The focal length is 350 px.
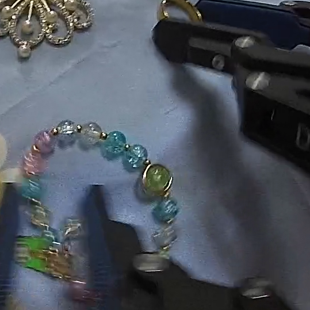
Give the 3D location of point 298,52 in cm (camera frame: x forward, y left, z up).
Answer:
(10.2, -4.7, 2.9)

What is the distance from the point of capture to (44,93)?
127 millimetres

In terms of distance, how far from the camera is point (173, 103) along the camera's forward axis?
0.14 meters

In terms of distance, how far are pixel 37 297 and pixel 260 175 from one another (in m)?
0.10

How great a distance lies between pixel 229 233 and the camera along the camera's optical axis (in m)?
0.14

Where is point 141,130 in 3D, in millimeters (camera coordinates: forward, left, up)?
(136, 5, 9)

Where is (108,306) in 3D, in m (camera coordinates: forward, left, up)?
(0.078, 0.009, -0.036)

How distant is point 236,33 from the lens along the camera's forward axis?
121mm

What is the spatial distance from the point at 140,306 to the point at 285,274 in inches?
3.47

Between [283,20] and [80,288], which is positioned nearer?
[80,288]

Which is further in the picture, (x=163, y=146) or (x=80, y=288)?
(x=163, y=146)

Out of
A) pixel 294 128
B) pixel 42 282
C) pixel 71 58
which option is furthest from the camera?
pixel 71 58

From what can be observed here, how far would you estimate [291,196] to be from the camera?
14.9cm

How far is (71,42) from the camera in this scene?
13.6 cm

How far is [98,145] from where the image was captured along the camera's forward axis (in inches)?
5.09

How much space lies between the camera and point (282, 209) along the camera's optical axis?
0.15 metres

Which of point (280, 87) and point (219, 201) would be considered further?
point (219, 201)

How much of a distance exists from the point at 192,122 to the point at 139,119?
0.88 inches

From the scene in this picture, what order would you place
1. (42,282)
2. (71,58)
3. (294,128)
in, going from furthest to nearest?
(71,58) > (42,282) > (294,128)

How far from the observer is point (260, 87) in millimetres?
94

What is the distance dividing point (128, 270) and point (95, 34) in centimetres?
9.7

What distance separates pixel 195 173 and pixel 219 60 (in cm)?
4.3

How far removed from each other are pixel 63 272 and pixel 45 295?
1.1cm
